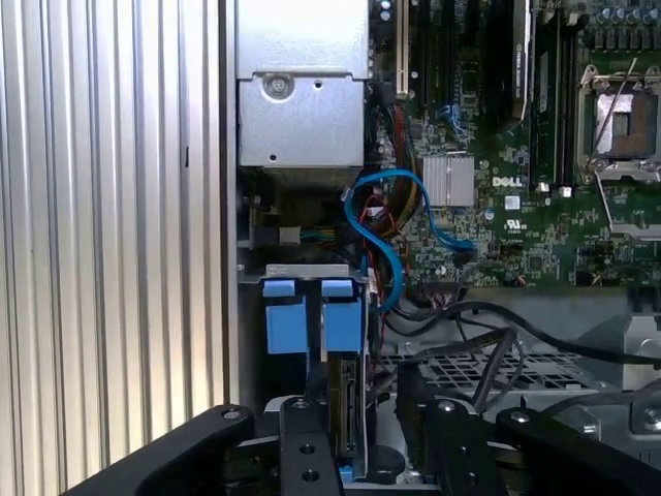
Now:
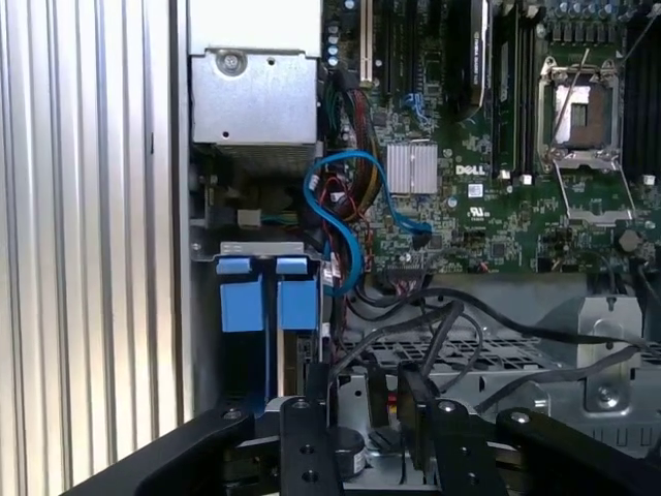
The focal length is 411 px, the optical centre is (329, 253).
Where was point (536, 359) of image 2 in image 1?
[577, 377]
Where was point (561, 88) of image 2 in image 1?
[602, 97]
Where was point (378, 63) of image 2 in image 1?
[414, 75]
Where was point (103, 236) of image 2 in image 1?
[140, 248]
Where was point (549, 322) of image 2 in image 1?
[591, 340]
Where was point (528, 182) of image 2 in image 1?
[567, 194]
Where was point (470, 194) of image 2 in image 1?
[507, 206]
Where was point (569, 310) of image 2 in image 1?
[613, 329]
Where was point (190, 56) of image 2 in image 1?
[238, 80]
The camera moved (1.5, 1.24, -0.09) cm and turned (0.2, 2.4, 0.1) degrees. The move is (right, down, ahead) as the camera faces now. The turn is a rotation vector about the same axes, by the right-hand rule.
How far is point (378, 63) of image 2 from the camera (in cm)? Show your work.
Same point in image 1: (414, 75)
Lens distortion: small
With the camera's turn undone = (414, 75) rotated by (-0.2, -2.4, -0.1) degrees = (396, 78)
Parallax in x = 396 - 378 = 18 px
Pixels from centre = 396 - 329 = 67 px
Depth = (focal length * move right - pixels from centre * move ahead) / parallax = (411 * 1.5 - 67 * (-0.09)) / 18 = (616.5 - (-6.03)) / 18 = 622.53 / 18 = 34.6 cm
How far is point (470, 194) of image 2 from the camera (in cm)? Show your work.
Same point in image 1: (507, 206)
Lens distortion: small
With the camera's turn undone = (507, 206) rotated by (-0.2, -2.4, -0.1) degrees = (487, 208)
Parallax in x = 487 - 470 = 17 px
Pixels from centre = 487 - 329 = 158 px
Depth = (focal length * move right - pixels from centre * move ahead) / parallax = (411 * 1.5 - 158 * (-0.09)) / 17 = (616.5 - (-14.22)) / 17 = 630.72 / 17 = 37.1 cm
